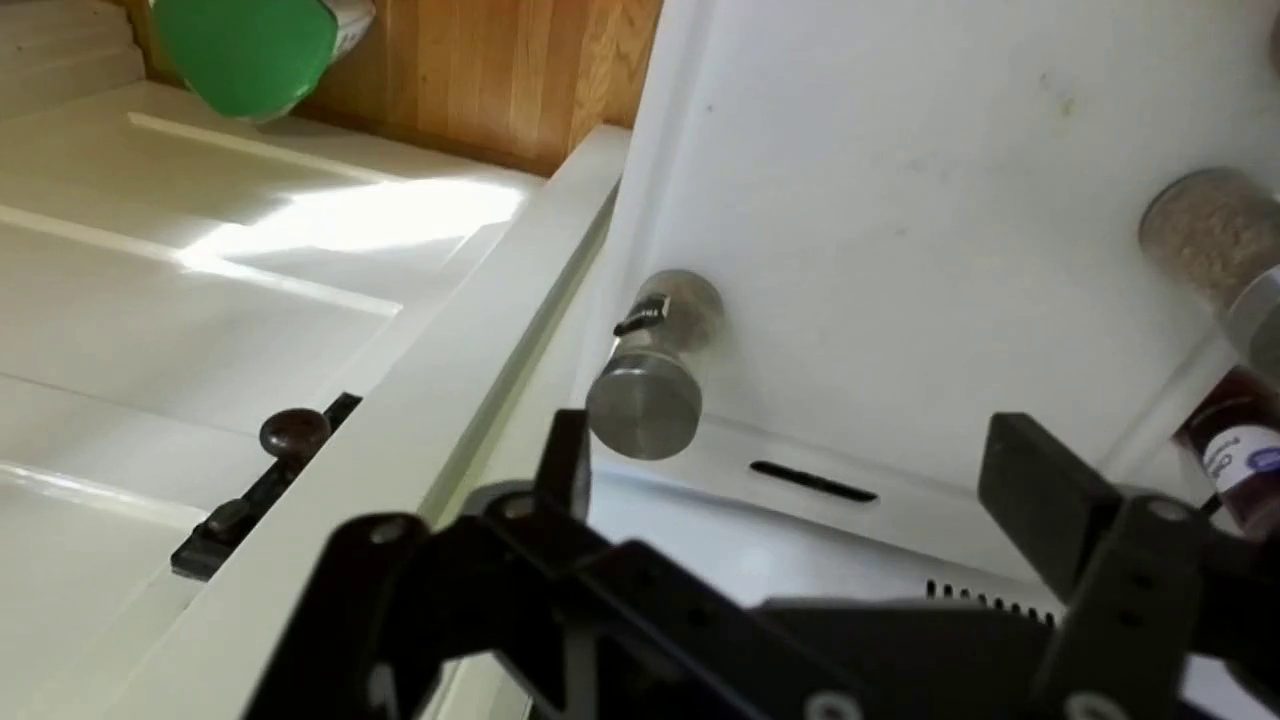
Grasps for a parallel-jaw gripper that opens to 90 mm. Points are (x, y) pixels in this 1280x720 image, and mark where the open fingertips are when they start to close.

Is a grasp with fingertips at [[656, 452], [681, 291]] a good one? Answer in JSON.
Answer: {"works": true}

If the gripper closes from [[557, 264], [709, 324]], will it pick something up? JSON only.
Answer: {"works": false, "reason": "slips"}

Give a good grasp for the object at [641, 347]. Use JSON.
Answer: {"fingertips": [[580, 349], [730, 396]]}

